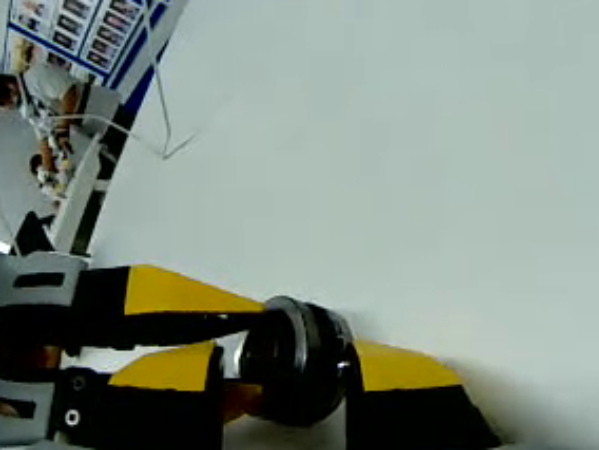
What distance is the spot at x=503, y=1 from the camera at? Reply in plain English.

Relative to the camera, the spot at x=503, y=1 sits at a depth of 12.7cm.

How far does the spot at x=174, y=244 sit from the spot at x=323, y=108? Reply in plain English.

In the real scene, the spot at x=323, y=108 and the spot at x=174, y=244 are separated by 16.9cm, point to point.

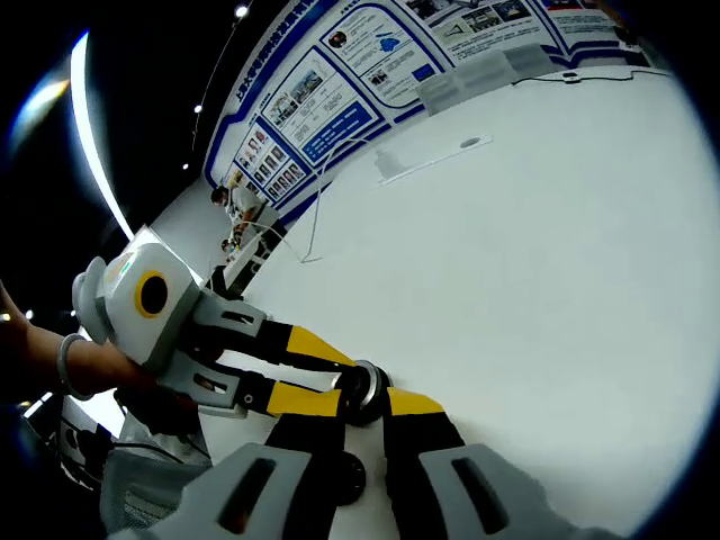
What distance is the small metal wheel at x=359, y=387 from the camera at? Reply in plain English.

Relative to the camera, the small metal wheel at x=359, y=387 sits at a depth of 13.6cm.

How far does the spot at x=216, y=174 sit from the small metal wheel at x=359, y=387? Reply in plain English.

In the real scene, the small metal wheel at x=359, y=387 and the spot at x=216, y=174 are separated by 453.1cm, point to point.

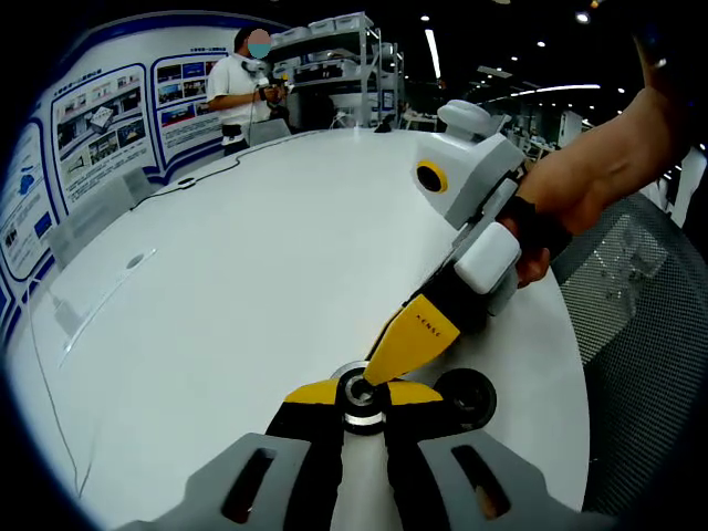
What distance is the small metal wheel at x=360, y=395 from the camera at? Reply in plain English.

Relative to the camera, the small metal wheel at x=360, y=395 sits at a depth of 12.2cm.

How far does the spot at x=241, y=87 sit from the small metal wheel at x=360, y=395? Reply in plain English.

In the real scene, the small metal wheel at x=360, y=395 and the spot at x=241, y=87 are separated by 161.0cm, point to point.

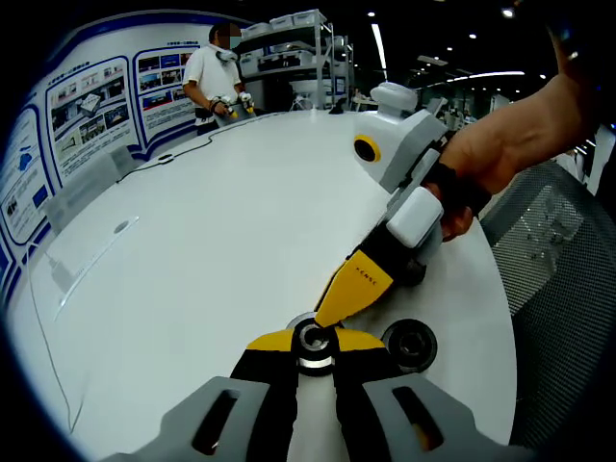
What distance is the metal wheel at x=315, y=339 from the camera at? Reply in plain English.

Relative to the camera, the metal wheel at x=315, y=339 sits at a depth of 12.5cm.

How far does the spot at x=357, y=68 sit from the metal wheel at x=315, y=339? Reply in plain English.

In the real scene, the metal wheel at x=315, y=339 and the spot at x=357, y=68 are separated by 575.0cm, point to point.

